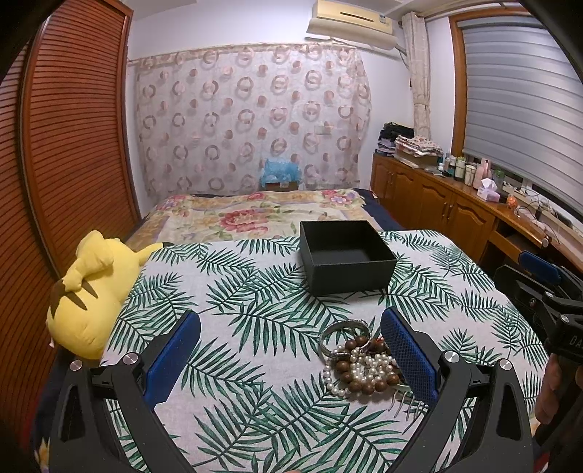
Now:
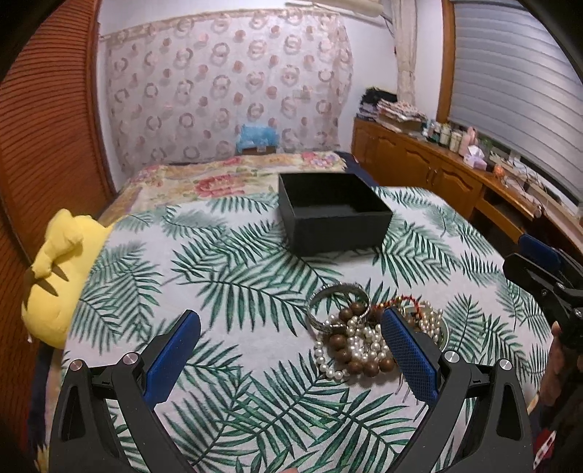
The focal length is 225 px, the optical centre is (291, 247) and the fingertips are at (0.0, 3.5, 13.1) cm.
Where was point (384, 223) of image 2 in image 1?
[389, 269]
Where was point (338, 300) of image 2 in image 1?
[346, 333]
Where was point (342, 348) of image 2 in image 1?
[345, 371]
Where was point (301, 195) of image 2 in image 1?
[319, 241]
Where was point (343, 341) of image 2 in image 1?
[346, 366]
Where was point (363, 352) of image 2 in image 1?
[362, 375]
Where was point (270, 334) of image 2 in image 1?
[289, 359]
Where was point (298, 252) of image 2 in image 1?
[315, 293]
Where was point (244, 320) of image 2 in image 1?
[268, 346]
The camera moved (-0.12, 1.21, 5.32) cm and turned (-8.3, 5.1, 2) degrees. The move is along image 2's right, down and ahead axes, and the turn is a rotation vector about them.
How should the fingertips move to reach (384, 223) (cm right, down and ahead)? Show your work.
In image 1: (389, 269)
Lens distortion: too large to triangulate
Estimated depth ≈ 26.6 cm
Right of the camera ≈ 11.8 cm
Down from the camera ≈ -3.0 cm
From the fingertips = (right, down, depth) - fingertips = (11.8, -3.0, 26.6) - (0.0, 3.5, 13.1) = (11.8, -6.5, 13.5) cm
Would the fingertips close on that exact spot? no
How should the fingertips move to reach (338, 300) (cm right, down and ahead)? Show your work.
In image 1: (346, 333)
Lens distortion: too large to triangulate
Estimated depth ≈ 22.8 cm
Right of the camera ≈ 5.0 cm
Down from the camera ≈ 5.5 cm
From the fingertips = (right, down, depth) - fingertips = (5.0, 5.5, 22.8) - (0.0, 3.5, 13.1) = (5.0, 2.0, 9.7) cm
Would the fingertips close on that exact spot? no
